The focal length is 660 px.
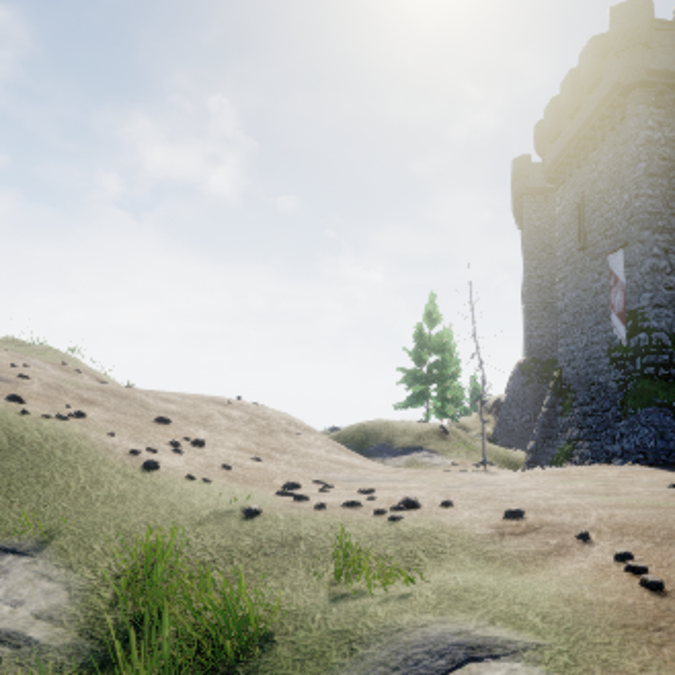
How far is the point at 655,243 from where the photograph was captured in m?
22.4

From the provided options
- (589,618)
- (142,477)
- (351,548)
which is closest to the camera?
(589,618)

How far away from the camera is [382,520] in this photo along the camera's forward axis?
8.79 metres

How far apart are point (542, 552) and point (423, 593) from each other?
1.92m

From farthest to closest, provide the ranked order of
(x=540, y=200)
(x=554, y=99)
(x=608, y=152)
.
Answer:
(x=540, y=200)
(x=554, y=99)
(x=608, y=152)

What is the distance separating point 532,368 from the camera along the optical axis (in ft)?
165

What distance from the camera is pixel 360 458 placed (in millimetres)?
18472

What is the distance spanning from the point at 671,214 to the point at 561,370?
10.5m

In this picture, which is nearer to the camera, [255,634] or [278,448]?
[255,634]

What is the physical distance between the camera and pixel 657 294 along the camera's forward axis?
22138 mm

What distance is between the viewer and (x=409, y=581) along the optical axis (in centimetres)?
679

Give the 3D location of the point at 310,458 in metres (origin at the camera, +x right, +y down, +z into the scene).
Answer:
(-0.49, 2.86, 16.05)

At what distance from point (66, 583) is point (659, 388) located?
19.4 meters

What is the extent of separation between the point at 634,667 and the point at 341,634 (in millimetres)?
2369

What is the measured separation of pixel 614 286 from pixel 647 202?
141 inches

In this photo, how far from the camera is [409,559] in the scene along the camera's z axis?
295 inches

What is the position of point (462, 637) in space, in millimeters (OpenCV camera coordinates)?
(979, 2255, 4928)

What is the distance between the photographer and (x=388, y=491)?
38.1 feet

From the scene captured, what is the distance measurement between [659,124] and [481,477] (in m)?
15.9

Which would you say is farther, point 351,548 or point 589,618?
point 351,548

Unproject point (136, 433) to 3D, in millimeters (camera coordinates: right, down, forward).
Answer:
(-3818, 1882, 13888)

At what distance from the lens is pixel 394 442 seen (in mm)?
32840
